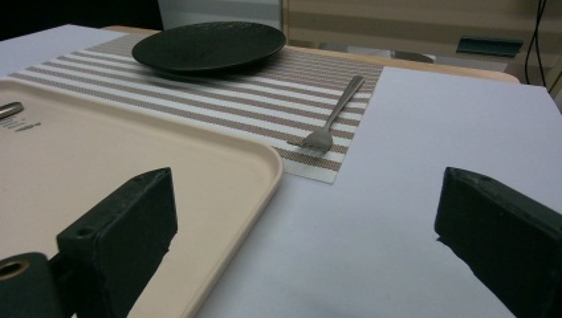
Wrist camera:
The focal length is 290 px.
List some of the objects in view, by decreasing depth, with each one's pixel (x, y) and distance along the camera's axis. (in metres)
- black plate: [207, 47]; 0.422 m
- striped placemat: [290, 94]; 0.317 m
- silver fork: [321, 139]; 0.248 m
- beige tray: [61, 155]; 0.233 m

